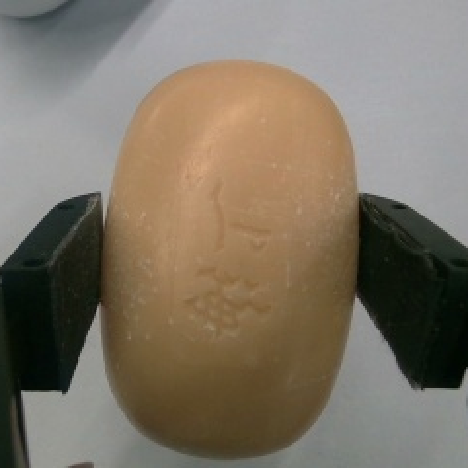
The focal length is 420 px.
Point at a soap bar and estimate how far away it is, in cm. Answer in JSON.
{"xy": [231, 244], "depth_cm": 7.9}
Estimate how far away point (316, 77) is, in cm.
20.4
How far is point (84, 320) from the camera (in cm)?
8.7
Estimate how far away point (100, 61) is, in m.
0.210
